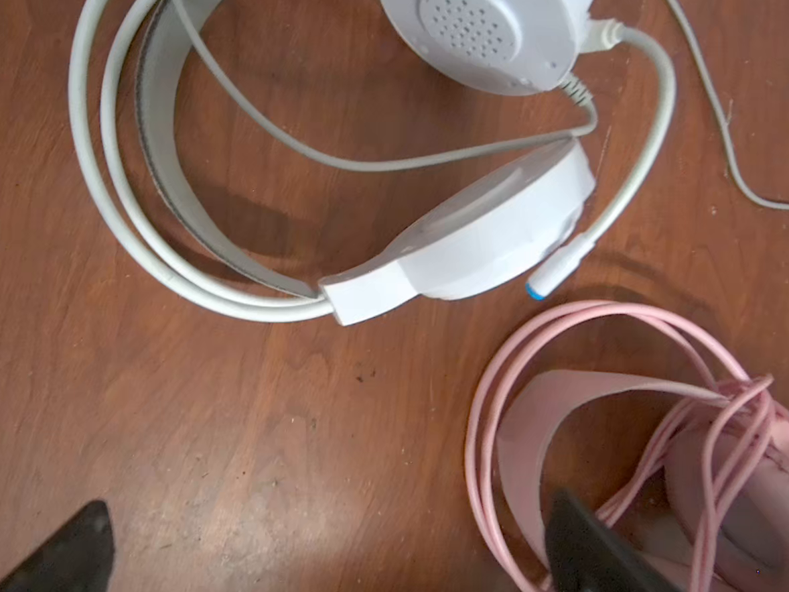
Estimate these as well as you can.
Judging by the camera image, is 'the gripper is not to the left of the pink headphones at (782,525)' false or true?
False
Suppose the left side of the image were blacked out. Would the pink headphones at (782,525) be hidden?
No
